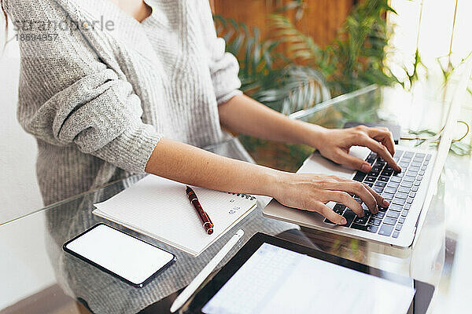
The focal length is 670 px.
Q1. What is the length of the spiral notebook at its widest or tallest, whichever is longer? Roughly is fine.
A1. approximately 24 cm

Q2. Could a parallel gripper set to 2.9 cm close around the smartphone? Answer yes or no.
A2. no

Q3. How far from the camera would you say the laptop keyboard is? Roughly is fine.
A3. approximately 109 cm

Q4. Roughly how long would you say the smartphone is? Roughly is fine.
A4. approximately 15 cm

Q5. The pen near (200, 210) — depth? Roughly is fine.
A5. approximately 103 cm

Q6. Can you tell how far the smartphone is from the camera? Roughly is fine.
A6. approximately 95 cm

